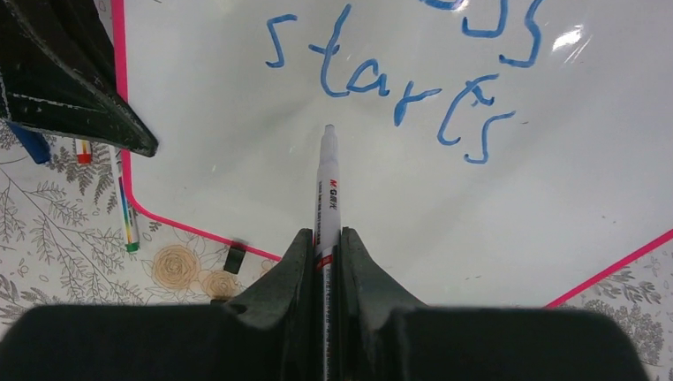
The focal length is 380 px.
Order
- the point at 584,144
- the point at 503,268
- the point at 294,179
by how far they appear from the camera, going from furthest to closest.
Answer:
the point at 503,268 > the point at 294,179 > the point at 584,144

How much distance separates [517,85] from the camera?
0.189 metres

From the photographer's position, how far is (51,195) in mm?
311

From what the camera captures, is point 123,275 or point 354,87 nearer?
point 354,87

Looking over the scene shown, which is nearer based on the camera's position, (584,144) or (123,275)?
(584,144)

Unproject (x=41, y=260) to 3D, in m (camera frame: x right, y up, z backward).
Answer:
(-0.247, -0.058, -0.312)

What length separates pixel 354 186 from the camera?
0.822 feet

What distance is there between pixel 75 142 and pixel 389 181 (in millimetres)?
264

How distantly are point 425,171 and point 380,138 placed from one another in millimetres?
36

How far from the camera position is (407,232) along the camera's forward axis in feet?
0.894

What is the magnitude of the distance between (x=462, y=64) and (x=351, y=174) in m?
0.092

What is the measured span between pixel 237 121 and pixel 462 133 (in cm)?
13.0

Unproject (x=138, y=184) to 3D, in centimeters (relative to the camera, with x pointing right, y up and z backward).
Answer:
(-14.6, 0.5, -27.7)

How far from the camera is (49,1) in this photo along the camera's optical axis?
19.2cm

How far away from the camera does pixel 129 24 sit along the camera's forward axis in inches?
7.61

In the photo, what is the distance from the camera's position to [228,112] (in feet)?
0.734

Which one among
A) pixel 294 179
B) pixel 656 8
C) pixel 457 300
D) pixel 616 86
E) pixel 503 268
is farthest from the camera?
pixel 457 300

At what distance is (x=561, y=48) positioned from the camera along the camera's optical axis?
0.574 feet

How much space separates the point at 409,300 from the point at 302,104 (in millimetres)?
152

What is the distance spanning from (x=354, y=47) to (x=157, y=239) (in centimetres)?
24.3

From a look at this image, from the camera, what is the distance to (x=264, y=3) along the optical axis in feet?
0.586

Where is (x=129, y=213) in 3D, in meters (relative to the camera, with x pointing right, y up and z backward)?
(-0.173, -0.019, -0.315)

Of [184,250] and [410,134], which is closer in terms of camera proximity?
[410,134]
